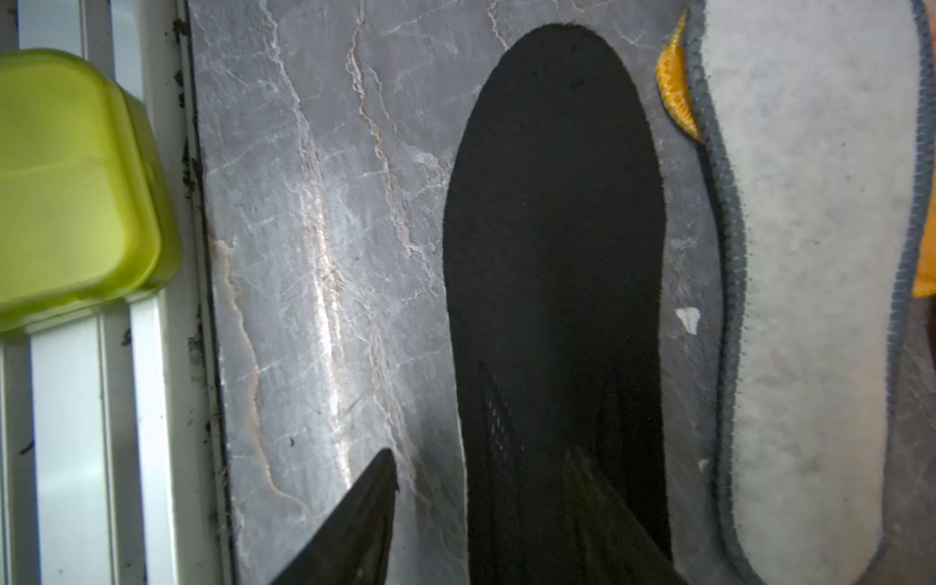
To center the felt insole at (810,76) on the tool axis, the gripper moves 4.7 inches right and 3.8 inches up.
To center the black insole at (554,226) on the tool axis, the gripper moves 1.1 inches right and 2.0 inches up.
Along the gripper's pointing direction, the felt insole at (810,76) lies ahead of the fingertips by 3.0 inches.
